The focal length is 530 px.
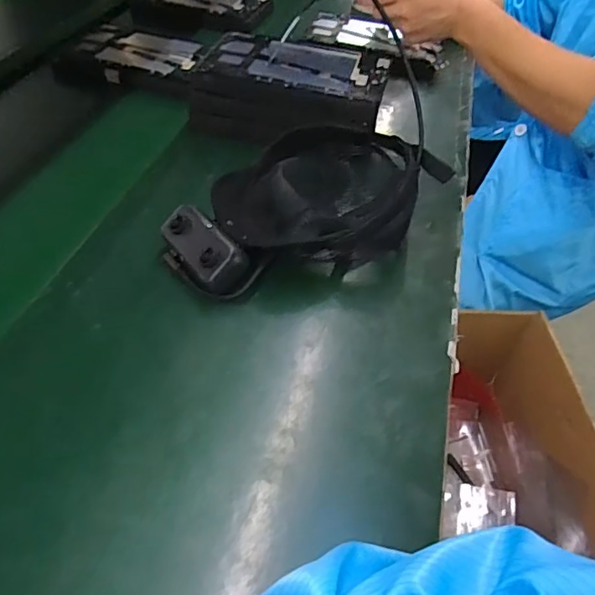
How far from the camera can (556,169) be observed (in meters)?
0.862

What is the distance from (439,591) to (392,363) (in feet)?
0.747

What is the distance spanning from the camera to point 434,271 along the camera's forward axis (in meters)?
0.564

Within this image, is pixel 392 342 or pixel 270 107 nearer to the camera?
pixel 392 342

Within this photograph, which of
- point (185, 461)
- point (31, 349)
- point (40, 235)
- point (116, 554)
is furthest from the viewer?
point (40, 235)

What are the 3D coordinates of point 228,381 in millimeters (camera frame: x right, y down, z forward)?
(-60, 73, 454)

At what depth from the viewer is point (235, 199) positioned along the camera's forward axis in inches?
22.61

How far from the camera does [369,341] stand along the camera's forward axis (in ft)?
1.619

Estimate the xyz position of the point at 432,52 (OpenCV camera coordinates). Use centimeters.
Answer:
(23.5, -42.7, 91.5)

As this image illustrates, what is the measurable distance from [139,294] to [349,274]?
0.213 meters

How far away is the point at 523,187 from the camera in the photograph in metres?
0.887

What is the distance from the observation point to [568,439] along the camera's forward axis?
0.688 meters

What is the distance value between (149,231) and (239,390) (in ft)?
0.721

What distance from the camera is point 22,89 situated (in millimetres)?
791

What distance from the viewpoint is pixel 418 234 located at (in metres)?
0.609

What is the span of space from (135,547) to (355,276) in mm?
324

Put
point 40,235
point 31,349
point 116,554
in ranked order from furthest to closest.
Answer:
point 40,235
point 31,349
point 116,554

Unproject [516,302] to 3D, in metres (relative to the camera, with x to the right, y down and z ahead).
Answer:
(0.358, 0.009, 0.858)

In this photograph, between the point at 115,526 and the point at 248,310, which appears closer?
the point at 115,526

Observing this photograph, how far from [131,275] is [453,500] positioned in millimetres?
602

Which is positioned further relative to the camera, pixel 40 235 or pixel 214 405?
pixel 40 235

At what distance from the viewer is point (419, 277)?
55.8 centimetres

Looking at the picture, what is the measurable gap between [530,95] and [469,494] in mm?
582
